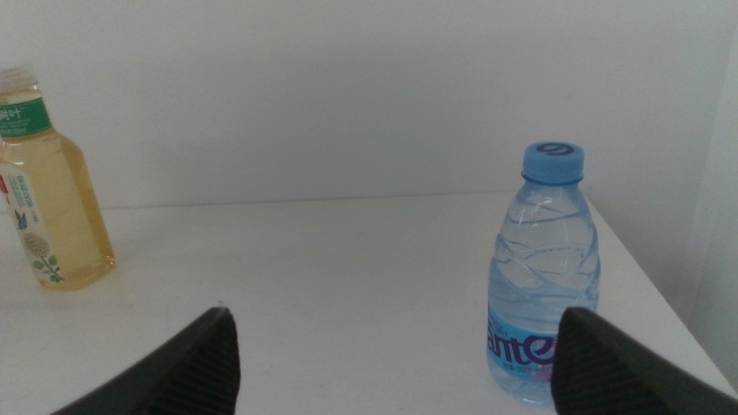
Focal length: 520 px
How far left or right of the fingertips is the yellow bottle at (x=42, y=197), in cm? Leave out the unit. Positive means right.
-29.3

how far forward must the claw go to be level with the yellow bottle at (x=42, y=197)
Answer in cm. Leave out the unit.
33.0

